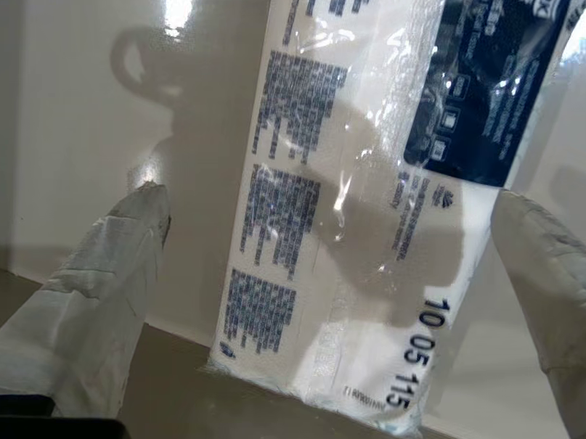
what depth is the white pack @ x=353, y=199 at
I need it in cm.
About 18.9 cm.
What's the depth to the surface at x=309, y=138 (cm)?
It's about 18.7 cm away.
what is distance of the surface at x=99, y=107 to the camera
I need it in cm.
About 24.8 cm from the camera.
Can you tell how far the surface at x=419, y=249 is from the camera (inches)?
It's 7.4 in away.
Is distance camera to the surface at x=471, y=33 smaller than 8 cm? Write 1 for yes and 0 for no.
0
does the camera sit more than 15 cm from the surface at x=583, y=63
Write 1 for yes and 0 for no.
1
